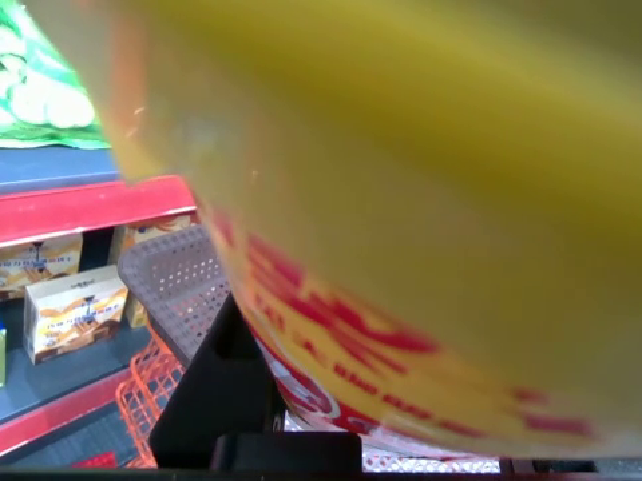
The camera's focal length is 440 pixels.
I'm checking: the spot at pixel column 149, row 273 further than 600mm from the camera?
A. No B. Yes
A
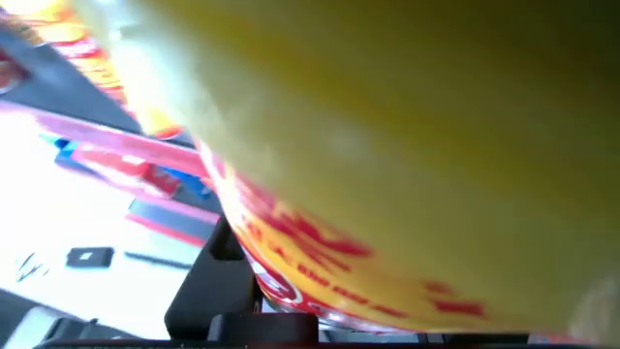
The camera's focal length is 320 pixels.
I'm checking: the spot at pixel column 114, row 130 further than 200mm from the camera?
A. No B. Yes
B
